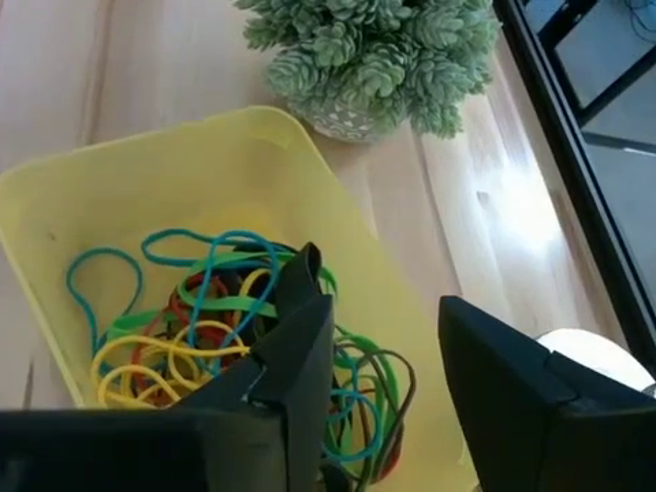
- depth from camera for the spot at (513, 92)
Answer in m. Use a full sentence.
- The distance between the lens and the spot at (513, 92) is 0.401 meters.
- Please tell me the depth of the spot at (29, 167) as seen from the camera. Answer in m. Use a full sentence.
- In camera coordinates, the spot at (29, 167) has a depth of 0.164 meters.
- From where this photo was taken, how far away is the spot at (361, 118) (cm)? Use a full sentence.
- The z-distance from the camera to the spot at (361, 118) is 24.0 centimeters.
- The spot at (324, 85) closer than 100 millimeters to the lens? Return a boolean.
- false
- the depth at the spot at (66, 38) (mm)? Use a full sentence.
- In camera coordinates, the spot at (66, 38) has a depth of 275 millimeters.
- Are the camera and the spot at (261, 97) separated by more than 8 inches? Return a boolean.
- true
